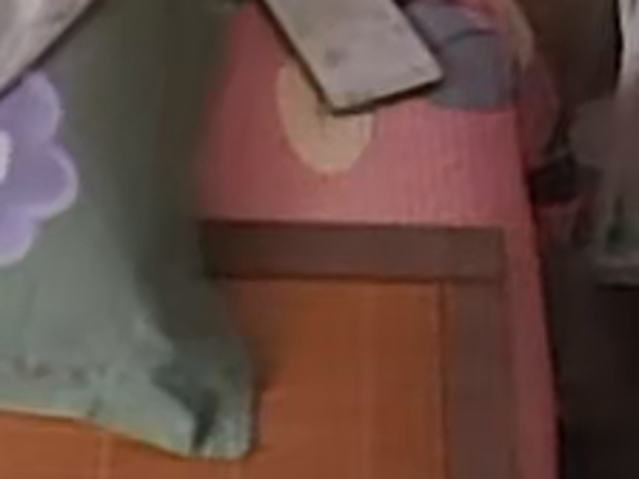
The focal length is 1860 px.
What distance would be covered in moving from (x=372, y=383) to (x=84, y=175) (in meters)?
0.191

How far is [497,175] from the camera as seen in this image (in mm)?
1084

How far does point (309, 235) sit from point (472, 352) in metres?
0.116

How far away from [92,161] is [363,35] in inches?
8.29

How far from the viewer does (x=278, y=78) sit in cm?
111.9

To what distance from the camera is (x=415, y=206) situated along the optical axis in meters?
1.075

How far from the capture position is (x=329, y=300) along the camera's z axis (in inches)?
40.80

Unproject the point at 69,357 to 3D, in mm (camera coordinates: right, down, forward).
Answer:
(-134, 64, 1000)

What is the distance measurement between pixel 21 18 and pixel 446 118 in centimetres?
26.1

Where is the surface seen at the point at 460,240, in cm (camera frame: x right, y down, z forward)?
(8.0, 0.1, 106.2)

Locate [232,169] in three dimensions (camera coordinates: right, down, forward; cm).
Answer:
(-5.0, -4.0, 107.0)

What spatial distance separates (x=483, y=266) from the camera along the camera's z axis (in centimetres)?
104.8

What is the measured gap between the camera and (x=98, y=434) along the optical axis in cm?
100.5

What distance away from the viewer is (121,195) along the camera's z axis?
3.326 feet

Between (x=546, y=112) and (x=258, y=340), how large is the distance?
330 mm

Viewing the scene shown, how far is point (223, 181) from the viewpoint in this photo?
1066mm

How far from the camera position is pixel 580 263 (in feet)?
4.405
